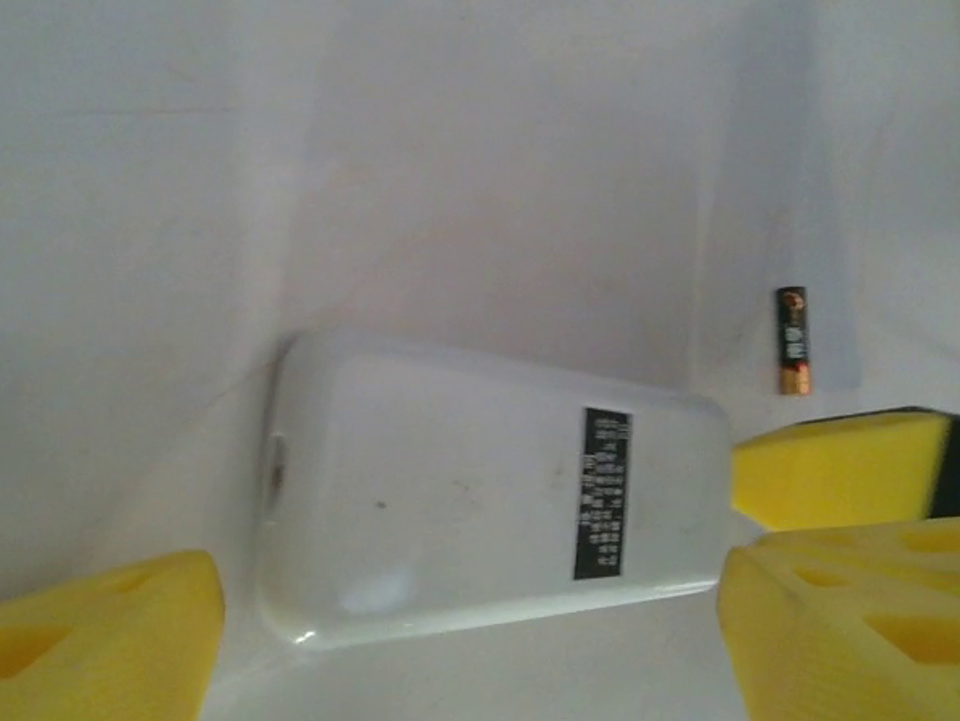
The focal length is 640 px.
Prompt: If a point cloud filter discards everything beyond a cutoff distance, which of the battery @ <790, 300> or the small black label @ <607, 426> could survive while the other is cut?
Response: the small black label

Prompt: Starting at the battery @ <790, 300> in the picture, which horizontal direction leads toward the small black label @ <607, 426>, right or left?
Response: left

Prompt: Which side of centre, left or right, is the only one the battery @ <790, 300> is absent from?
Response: left

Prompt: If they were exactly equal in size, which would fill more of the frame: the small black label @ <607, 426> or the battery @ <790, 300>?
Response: the small black label

